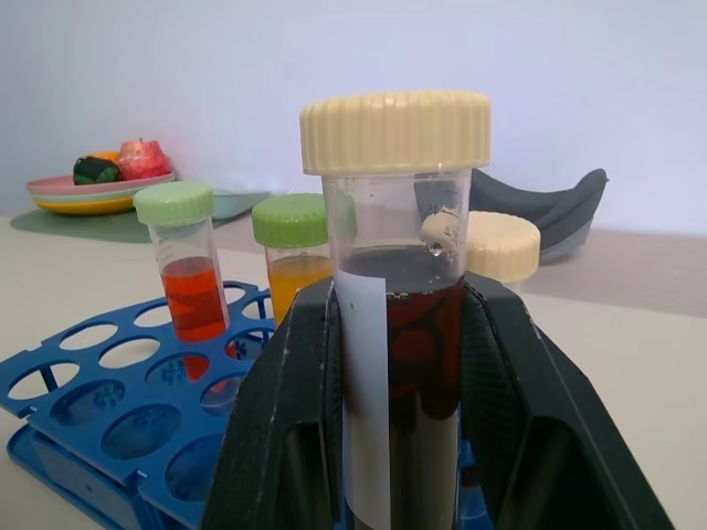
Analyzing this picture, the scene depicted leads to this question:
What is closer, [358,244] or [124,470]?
[358,244]

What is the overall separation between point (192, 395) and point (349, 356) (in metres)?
0.12

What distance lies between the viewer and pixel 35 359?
0.657ft

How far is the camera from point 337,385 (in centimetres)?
7.3

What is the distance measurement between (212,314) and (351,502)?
0.464 ft

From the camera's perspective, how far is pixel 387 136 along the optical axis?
65mm

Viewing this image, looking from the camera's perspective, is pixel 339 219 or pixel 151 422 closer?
pixel 339 219

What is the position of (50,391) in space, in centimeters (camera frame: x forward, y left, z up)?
(19.1, 13.1, -5.7)

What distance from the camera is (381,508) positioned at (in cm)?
8.5

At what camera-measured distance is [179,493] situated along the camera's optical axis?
0.13 meters

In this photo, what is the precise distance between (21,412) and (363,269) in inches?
6.69

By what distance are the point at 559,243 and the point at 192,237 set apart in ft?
1.11

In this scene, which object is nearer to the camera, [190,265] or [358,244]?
[358,244]

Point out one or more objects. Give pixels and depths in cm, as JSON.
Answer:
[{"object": "brown tube", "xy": [400, 319], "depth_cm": 7.3}]

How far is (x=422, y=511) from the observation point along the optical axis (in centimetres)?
8.4

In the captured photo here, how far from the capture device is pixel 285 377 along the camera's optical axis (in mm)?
62

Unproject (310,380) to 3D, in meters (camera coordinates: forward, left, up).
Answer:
(0.061, 0.005, -0.016)

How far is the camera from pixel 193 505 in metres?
0.12
